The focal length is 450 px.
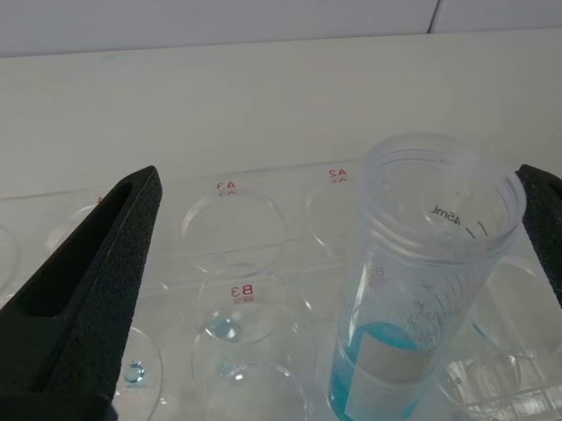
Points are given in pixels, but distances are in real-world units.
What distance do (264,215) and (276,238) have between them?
1.5cm

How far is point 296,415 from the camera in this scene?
170mm

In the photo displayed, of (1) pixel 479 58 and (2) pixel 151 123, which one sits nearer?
(2) pixel 151 123

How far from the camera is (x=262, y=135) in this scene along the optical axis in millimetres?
254

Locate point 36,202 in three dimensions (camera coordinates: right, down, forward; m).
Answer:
(-0.119, -0.004, 0.222)

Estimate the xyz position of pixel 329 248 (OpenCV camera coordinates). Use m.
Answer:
(0.024, 0.018, 0.214)

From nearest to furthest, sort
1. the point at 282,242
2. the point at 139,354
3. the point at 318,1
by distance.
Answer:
1. the point at 139,354
2. the point at 282,242
3. the point at 318,1

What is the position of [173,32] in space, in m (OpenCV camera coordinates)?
(-0.070, -0.116, 0.287)

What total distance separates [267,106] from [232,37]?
6.5 centimetres

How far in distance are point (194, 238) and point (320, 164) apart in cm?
8.0

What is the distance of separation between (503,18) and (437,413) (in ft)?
0.98

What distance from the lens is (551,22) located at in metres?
0.34

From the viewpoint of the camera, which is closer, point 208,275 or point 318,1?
point 208,275

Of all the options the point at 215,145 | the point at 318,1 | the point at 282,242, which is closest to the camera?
the point at 282,242

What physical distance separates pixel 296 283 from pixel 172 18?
0.619ft

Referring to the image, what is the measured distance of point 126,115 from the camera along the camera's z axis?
25.8cm

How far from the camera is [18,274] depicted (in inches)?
7.87

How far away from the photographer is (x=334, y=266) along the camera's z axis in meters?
0.21

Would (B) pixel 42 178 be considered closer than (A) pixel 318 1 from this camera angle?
Yes

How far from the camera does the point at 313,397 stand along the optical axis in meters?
0.17

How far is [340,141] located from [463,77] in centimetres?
11.2

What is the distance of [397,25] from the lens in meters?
0.32

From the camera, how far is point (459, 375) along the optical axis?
0.594ft
